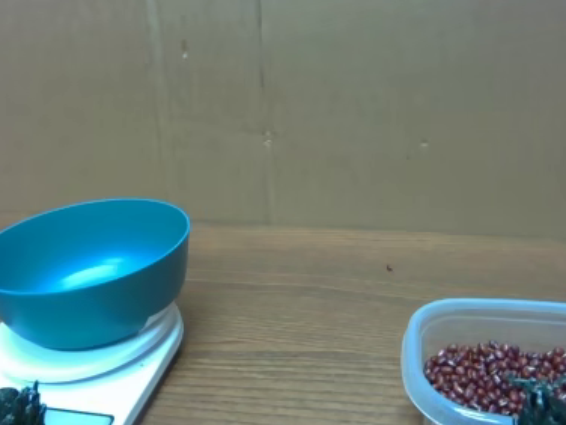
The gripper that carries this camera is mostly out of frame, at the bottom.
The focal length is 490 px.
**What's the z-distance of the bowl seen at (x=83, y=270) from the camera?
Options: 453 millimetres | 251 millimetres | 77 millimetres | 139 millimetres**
453 millimetres

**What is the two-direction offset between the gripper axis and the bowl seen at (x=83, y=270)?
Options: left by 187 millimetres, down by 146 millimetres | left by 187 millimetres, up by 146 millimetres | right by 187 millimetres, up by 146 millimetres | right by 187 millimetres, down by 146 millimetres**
left by 187 millimetres, down by 146 millimetres

